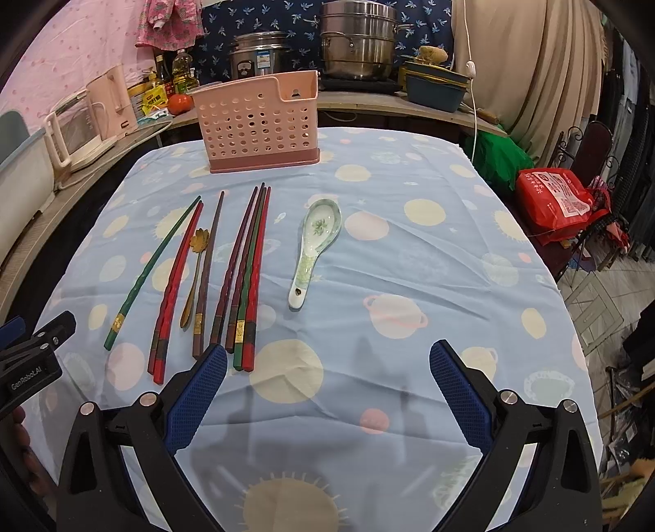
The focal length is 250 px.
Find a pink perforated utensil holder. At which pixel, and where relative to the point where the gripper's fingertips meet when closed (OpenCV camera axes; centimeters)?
(258, 123), offset (-10.3, -25.4, 17.8)

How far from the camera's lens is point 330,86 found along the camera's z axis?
0.685 m

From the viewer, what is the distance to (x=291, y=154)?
352 millimetres

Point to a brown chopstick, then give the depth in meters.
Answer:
(204, 271), 0.225 meters

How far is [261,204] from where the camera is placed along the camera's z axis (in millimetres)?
294

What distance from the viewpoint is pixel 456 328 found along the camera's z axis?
0.614ft

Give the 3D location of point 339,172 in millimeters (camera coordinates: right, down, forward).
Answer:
(15, -148, 345)

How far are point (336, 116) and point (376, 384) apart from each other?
749 mm

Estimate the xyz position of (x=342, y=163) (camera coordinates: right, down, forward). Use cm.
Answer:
(2.1, -17.2, 36.5)

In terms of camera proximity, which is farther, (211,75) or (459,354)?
(211,75)

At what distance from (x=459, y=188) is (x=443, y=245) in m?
0.150

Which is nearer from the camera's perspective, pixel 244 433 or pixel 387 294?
pixel 244 433

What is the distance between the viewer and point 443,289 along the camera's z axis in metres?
0.211

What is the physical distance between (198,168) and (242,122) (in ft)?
0.462

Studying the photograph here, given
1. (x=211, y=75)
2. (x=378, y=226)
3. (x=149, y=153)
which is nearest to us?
(x=378, y=226)

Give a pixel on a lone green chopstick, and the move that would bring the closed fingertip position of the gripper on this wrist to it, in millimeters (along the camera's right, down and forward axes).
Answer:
(144, 274), offset (-207, -37, 98)

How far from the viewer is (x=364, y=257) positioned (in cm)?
23.7

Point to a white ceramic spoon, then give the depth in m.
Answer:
(315,242), 0.247 m

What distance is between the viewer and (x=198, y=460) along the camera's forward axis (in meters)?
0.121

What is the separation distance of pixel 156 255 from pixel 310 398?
0.768 ft

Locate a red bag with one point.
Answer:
[557, 201]

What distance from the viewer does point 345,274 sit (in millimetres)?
224
